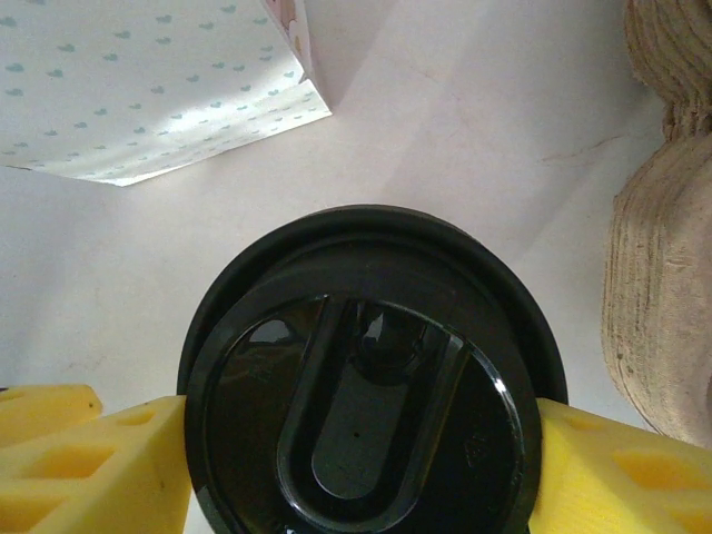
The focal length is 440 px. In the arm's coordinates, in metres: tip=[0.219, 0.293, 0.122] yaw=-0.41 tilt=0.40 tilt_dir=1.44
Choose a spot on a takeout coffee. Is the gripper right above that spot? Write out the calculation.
Takeout coffee: at (362, 412)
Going straight down, the gripper lands at: (360, 423)
Gap right in the picture ~ 0.001 m
Gap up in the picture ~ 0.007 m
Picture right, in the arm's axes = (cos(yaw), sin(yaw)) = (cos(-0.41), sin(-0.41)) = (0.917, -0.399)
Picture up, in the arm's axes = (-sin(yaw), cos(yaw)) = (0.399, 0.917)
Move = gap right * picture right + gap up * picture up = 0.001 * (0.917, -0.399) + 0.007 * (0.399, 0.917) = (0.004, 0.006) m
Target = tip + move = (0.219, 0.293) + (0.004, 0.006) = (0.223, 0.299) m
Length of the move = sqrt(0.004**2 + 0.006**2) = 0.007 m
Lined up (within 0.02 m)? 0.007 < 0.02, so yes
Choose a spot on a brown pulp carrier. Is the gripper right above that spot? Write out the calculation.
Brown pulp carrier: at (668, 278)
Going straight down, the gripper lands at: (360, 423)
Gap right in the picture ~ 0.077 m
Gap up in the picture ~ 0.029 m
Picture right, in the arm's axes = (cos(yaw), sin(yaw)) = (cos(-0.41), sin(-0.41)) = (0.917, -0.399)
Picture up, in the arm's axes = (-sin(yaw), cos(yaw)) = (0.399, 0.917)
Move = gap right * picture right + gap up * picture up = 0.077 * (0.917, -0.399) + 0.029 * (0.399, 0.917) = (0.082, -0.004) m
Target = tip + move = (0.219, 0.293) + (0.082, -0.004) = (0.301, 0.289) m
Length of the move = sqrt(0.082**2 + (-0.004)**2) = 0.082 m
Lined up (within 0.02 m)? 0.082 >= 0.02, so no
